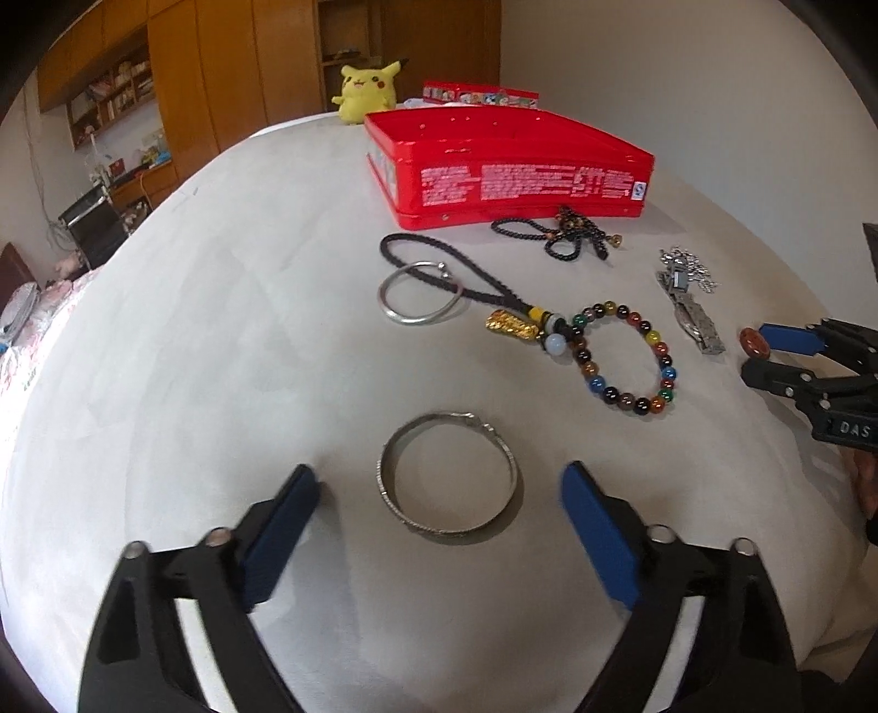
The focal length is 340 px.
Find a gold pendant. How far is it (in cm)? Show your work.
Position in the image: (504, 323)
Edges: (488, 318), (538, 332)
Apparent size = sqrt((538 - 488)^2 + (332 - 318)^2) = 52 px
True size: about 2.6 cm
Depth = focal length * true size / apparent size = 340 * 2.6 / 52 = 17.0 cm
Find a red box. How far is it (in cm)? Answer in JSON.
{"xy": [449, 164], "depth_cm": 19.7}
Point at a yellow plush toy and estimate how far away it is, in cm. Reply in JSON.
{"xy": [367, 90], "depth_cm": 51.0}
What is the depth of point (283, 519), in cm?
8.2
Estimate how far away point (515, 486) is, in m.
0.111
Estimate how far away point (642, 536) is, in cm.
6.5
